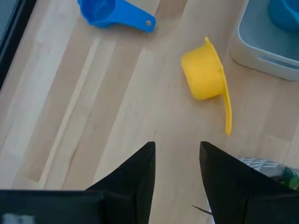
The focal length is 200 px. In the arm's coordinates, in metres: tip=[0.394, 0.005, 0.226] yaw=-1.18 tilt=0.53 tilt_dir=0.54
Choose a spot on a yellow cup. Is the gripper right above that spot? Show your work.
Yellow cup: pixel (206, 78)
Spot straight below the gripper: (177, 150)
Gap right in the image ≈ 0.043 m
Gap up in the image ≈ 0.099 m
Image right, in the arm's axes = (cos(yaw), sin(yaw)) = (cos(-1.18), sin(-1.18)) = (0.381, -0.925)
Image up, in the arm's axes = (-sin(yaw), cos(yaw)) = (0.925, 0.381)
Move = gap right × image right + gap up × image up = 0.043 × (0.381, -0.925) + 0.099 × (0.925, 0.381) = (0.108, -0.002) m
Goal = tip + move = (0.394, 0.005) + (0.108, -0.002) = (0.502, 0.003) m
Distance to move = √(0.108² + (-0.002)²) = 0.108 m
Lined up (within 0.02 m)? 0.108 ≥ 0.02, so no
